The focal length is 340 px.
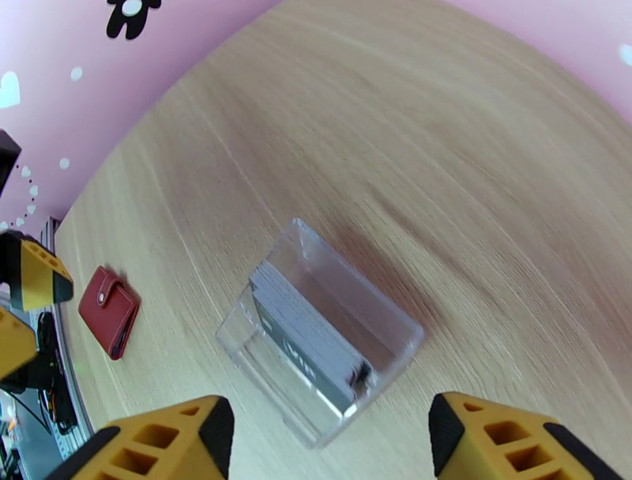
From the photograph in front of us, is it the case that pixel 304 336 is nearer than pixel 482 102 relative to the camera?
Yes

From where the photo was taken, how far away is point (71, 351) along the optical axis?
33.9 cm

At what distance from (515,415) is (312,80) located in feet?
1.134

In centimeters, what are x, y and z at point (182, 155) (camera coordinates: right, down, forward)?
(-17.5, -10.9, 35.6)

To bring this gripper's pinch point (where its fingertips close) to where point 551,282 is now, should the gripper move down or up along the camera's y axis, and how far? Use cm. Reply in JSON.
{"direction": "up", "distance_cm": 2.4}

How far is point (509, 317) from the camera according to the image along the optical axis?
19.9 cm

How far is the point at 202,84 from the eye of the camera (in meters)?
0.395

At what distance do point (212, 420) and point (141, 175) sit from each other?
39.5 centimetres

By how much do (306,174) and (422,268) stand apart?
128mm

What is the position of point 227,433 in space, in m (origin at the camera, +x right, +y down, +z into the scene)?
(-0.031, 0.056, 0.085)

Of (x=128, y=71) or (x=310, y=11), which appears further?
(x=128, y=71)

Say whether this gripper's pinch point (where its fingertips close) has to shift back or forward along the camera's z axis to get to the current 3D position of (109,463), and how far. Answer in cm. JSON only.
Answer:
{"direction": "back", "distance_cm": 4.4}

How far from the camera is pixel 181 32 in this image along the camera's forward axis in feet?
1.378

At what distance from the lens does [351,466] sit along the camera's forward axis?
0.659ft

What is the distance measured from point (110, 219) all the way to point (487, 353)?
1.495 feet

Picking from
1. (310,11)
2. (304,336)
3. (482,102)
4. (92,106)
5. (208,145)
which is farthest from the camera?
(92,106)

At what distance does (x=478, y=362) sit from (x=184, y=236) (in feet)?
0.940

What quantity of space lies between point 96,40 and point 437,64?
496 millimetres

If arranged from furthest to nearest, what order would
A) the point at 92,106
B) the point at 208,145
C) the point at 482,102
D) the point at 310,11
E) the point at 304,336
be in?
1. the point at 92,106
2. the point at 310,11
3. the point at 208,145
4. the point at 482,102
5. the point at 304,336

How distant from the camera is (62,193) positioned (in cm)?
47.4

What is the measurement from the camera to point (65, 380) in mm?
327

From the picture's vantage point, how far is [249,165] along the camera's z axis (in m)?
0.313

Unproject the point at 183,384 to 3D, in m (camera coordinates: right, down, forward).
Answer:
(-0.134, 0.125, 0.265)

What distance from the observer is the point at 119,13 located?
1.053 ft

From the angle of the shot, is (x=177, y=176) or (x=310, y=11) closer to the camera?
(x=177, y=176)

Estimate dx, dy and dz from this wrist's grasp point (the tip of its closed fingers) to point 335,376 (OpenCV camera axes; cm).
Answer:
(0.1, 1.7, 7.3)

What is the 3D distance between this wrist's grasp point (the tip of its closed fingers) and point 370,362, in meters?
0.138
